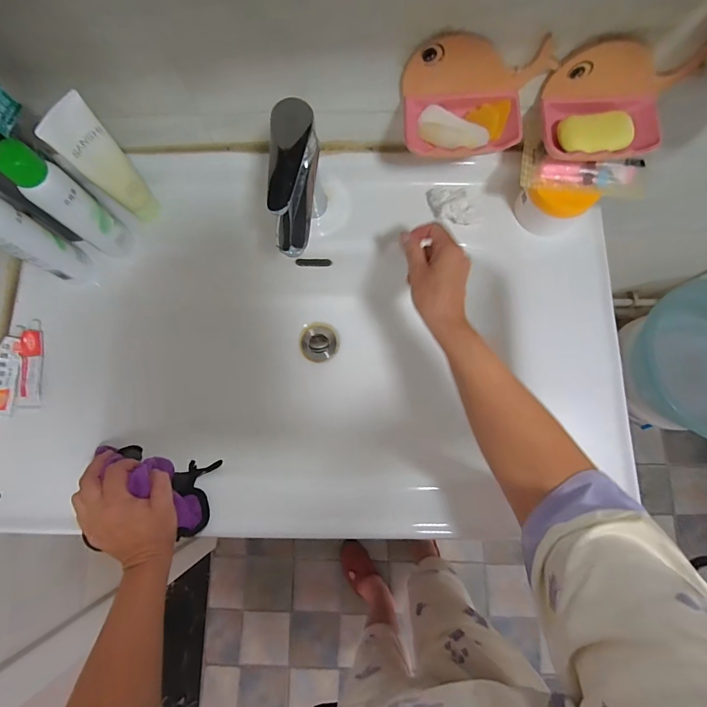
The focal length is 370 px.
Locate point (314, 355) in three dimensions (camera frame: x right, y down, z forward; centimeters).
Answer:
(-6.6, 0.3, 60.9)

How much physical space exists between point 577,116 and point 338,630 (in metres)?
1.296

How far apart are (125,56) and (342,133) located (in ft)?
0.809

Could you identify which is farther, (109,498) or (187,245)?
(187,245)

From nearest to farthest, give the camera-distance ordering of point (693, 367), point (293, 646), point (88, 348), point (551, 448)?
point (551, 448)
point (88, 348)
point (693, 367)
point (293, 646)

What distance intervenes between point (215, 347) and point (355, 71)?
404 mm

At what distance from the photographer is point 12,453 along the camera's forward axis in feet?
1.454

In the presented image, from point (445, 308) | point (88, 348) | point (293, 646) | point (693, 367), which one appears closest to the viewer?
point (445, 308)

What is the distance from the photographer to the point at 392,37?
39.6 centimetres

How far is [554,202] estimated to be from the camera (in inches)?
17.58

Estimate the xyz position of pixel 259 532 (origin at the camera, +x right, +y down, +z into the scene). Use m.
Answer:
(-0.114, 0.214, 0.438)

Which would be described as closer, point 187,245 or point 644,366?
point 187,245

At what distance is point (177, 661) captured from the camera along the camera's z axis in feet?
3.385

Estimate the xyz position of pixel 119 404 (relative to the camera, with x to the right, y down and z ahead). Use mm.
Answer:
(-317, 69, 492)

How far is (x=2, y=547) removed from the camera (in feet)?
1.513

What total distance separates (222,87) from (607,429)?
606 mm

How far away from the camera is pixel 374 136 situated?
48.2 cm

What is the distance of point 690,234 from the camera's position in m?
0.692

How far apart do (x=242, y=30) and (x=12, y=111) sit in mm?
249

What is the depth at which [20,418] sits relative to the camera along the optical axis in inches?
17.73

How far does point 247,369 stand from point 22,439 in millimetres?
286

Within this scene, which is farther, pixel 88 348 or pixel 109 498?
pixel 88 348

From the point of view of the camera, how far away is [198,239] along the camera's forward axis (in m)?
0.531
